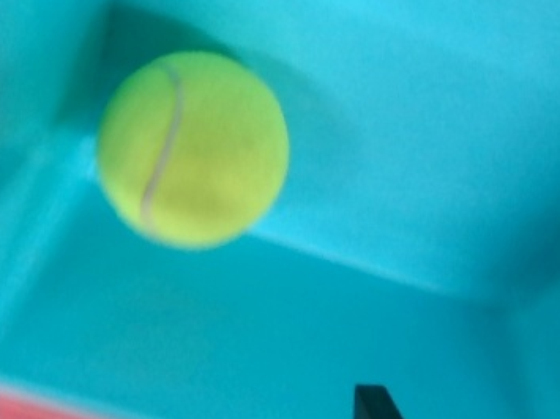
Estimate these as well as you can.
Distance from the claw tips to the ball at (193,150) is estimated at 9.2 cm.
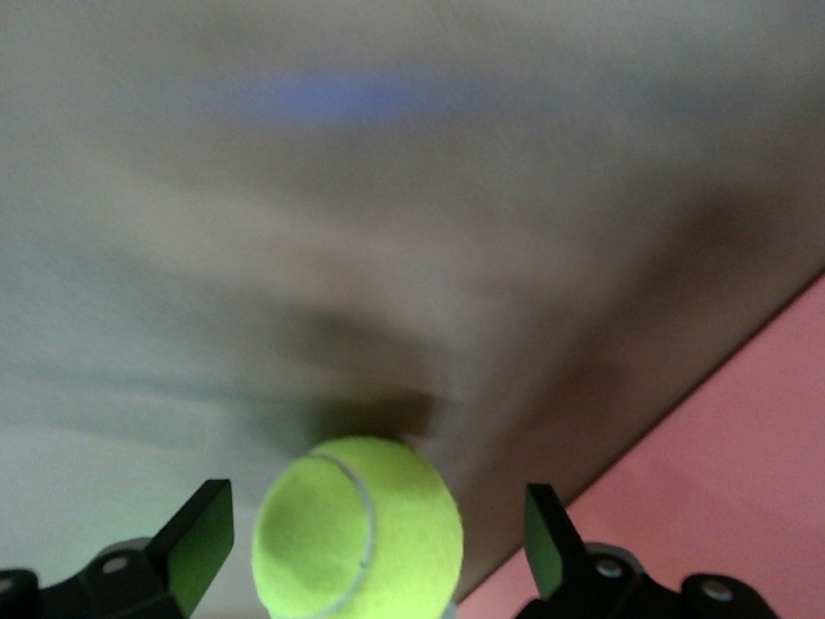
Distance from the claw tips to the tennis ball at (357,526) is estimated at 4.5 cm.
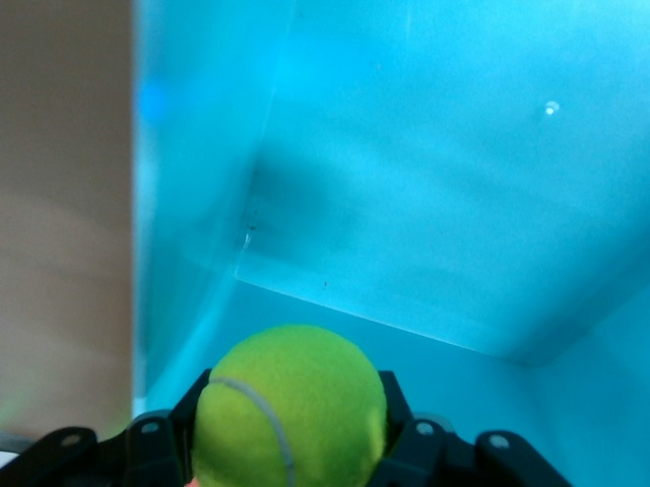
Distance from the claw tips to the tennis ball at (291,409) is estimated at 5.3 cm.
